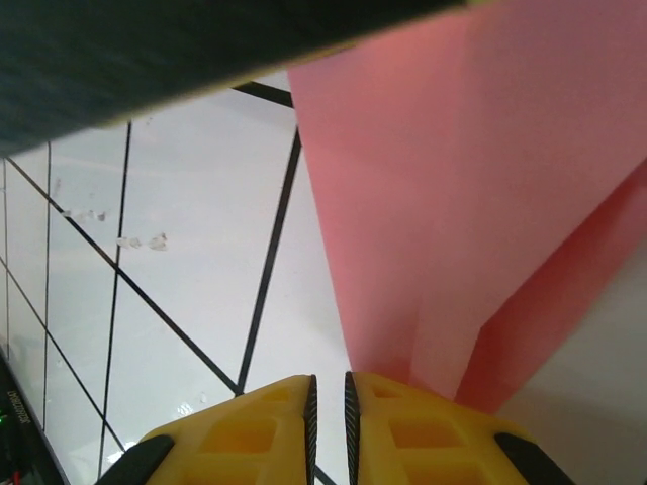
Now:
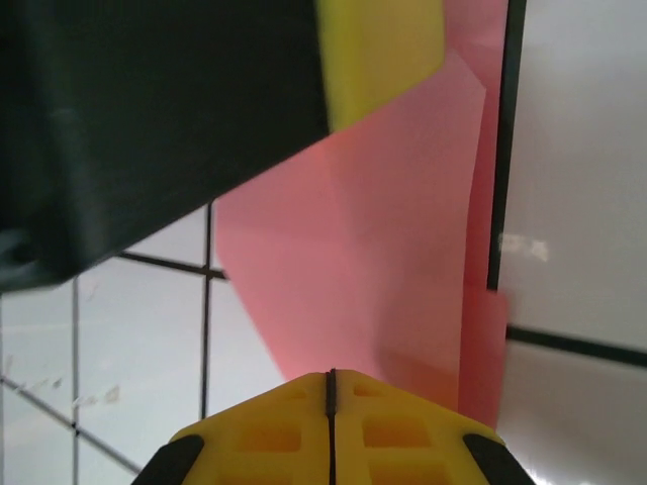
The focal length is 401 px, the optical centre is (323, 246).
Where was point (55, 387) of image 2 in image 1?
[99, 220]
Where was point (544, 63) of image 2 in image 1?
out of view
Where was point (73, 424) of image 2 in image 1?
[114, 263]
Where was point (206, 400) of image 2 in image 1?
[269, 278]
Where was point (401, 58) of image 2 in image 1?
out of view
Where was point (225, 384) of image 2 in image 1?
[300, 261]
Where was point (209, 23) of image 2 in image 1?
out of view
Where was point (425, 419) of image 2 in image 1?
on the gripper
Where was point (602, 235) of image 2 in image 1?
out of view
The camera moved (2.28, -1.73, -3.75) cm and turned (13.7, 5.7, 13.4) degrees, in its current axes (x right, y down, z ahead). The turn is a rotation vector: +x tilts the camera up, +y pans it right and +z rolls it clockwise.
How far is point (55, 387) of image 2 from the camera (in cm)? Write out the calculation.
Match in image 1: (99, 220)
Lens distortion: small
Without the rotation = (99, 220) rotated by (-13.7, -5.7, -13.4) degrees = (47, 381)
Disparity in x = 47 - 55 = -8 px, too small to triangulate
Depth ≈ 22.5 cm
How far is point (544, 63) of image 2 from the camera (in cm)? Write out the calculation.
Match in image 1: out of view, so can't triangulate
Depth ≈ 8.9 cm
